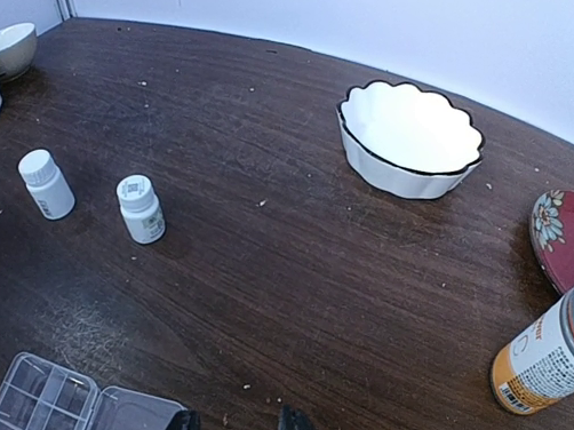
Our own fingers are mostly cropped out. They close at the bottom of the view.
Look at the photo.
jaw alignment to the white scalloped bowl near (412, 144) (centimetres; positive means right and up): [17.3, 1.4]
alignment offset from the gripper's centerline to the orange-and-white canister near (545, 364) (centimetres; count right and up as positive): [16.8, -4.7]
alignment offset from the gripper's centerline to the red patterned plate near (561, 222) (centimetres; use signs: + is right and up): [31.0, -2.7]
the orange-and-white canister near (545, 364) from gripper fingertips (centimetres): 18.1
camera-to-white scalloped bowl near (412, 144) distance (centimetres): 34.8
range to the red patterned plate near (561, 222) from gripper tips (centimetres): 36.5
